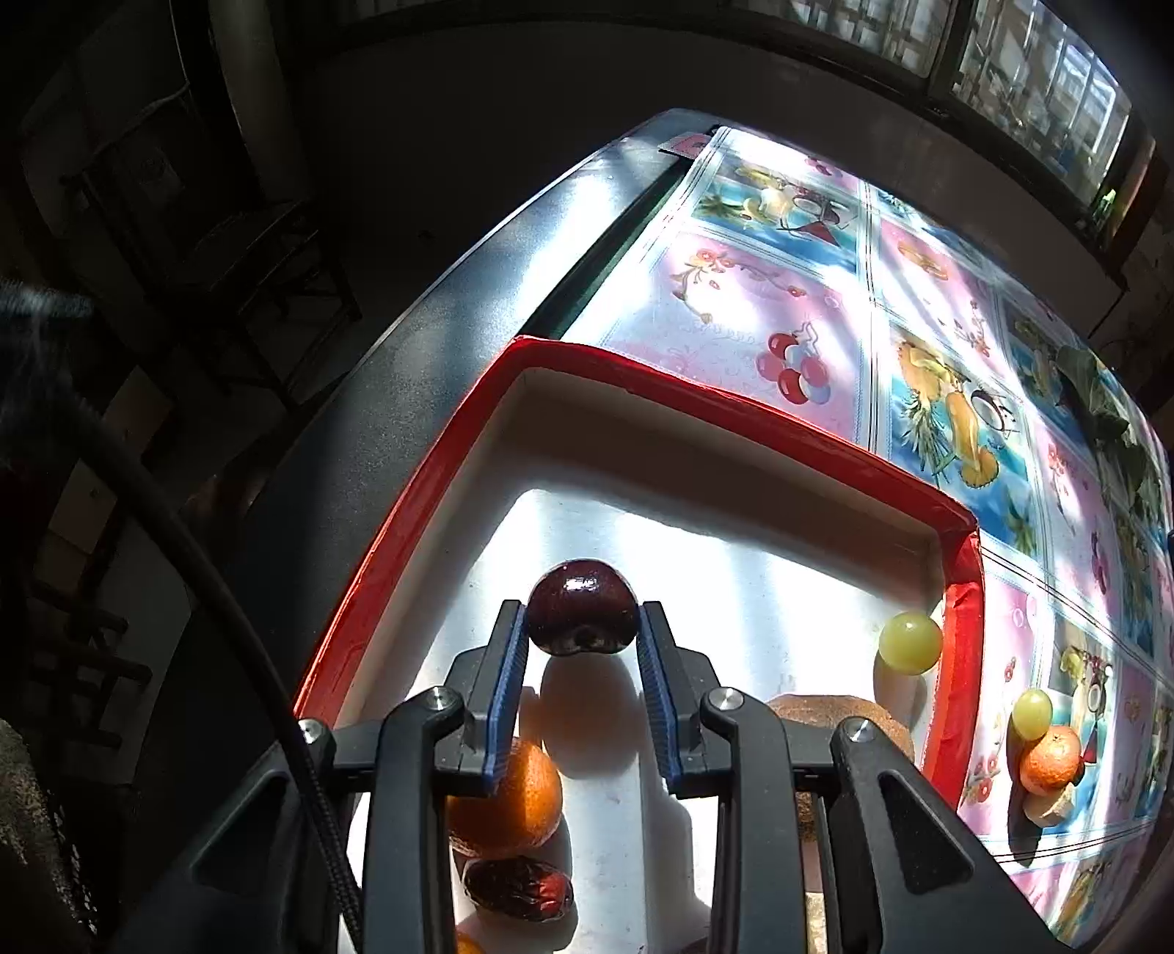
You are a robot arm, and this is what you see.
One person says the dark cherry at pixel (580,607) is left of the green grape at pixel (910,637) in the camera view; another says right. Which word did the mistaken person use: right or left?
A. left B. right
B. right

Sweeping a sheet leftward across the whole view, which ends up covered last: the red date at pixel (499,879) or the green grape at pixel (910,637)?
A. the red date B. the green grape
A. the red date

